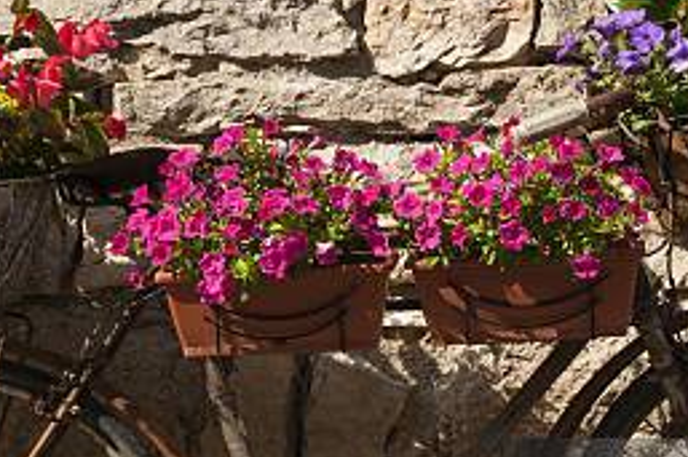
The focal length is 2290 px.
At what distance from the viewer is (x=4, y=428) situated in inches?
176

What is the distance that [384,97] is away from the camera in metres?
4.54

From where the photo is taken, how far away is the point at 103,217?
4489 mm

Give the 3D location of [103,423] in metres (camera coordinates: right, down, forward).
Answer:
(-0.44, 0.36, 4.21)

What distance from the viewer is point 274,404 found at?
4.47 m

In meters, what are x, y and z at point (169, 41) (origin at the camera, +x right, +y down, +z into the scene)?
(-0.34, -0.37, 4.52)

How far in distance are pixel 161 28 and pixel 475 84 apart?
2.06 ft

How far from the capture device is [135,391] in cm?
451

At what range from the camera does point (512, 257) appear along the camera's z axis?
12.9 feet

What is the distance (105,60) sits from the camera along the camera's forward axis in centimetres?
452

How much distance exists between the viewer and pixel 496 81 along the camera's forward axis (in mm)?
4533

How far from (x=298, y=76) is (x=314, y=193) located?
628 mm

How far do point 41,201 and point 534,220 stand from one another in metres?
0.87

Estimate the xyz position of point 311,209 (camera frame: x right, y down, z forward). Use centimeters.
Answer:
(-5, -3, 391)

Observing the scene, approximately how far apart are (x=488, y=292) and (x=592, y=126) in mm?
373

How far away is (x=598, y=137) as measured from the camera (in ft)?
13.7

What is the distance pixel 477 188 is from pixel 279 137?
50 cm

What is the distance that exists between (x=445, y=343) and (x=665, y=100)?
58 centimetres
